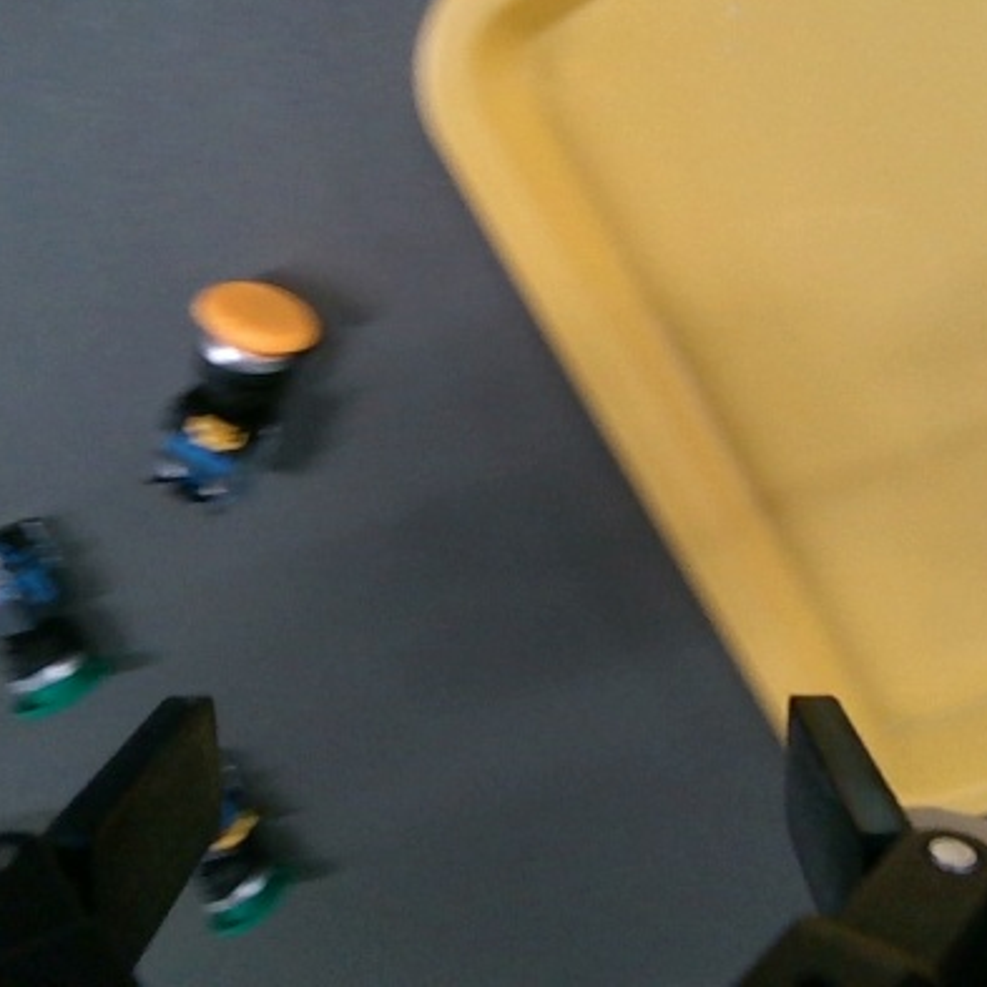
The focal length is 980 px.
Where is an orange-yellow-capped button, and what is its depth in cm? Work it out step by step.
Position in the image: (252, 315)
Edges: (194, 318), (317, 318)
Span in pixels = 317 - 194 = 123 px
Real span ≈ 4.1 cm
Distance = focal length * real span / span in pixels = 980 * 4.1 / 123 = 32.7 cm
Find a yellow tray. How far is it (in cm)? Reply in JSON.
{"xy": [895, 106], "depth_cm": 28.8}
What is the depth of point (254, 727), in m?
0.434
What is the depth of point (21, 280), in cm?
36.5
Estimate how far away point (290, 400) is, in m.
0.365
